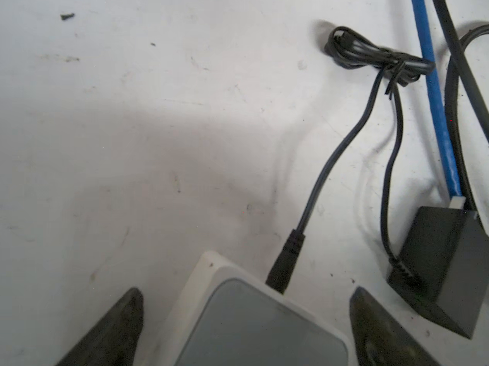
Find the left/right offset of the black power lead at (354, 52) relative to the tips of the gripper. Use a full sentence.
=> Compared with the fingertips, the black power lead at (354, 52) sits off to the side by 59 millimeters right.
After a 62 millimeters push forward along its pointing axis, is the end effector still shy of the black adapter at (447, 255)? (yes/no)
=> no
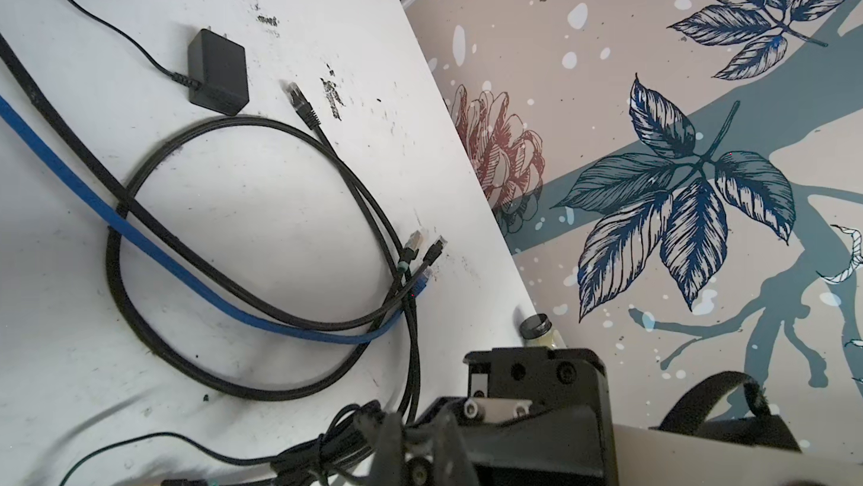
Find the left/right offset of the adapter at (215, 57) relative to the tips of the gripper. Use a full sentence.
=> Compared with the fingertips, the adapter at (215, 57) sits off to the side by 145 millimeters left.
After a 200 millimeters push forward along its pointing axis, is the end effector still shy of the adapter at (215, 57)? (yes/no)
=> yes
